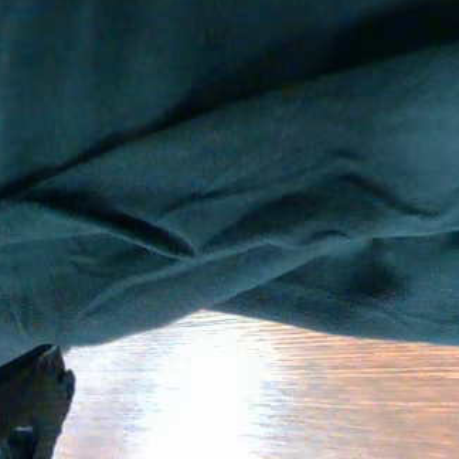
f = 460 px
how far in front of the tool tip is the cloth at pixel <336, 140>, along the approach
Use mm. Answer in JSON.
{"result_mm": 79}
Are the gripper and the cloth at pixel <336, 140> aligned to within 16mm? Answer in JSON.
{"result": false}
